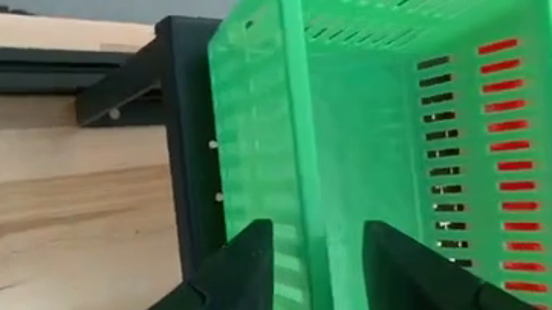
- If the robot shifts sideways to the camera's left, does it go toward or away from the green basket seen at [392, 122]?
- away from
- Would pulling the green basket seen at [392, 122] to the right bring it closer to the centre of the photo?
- no
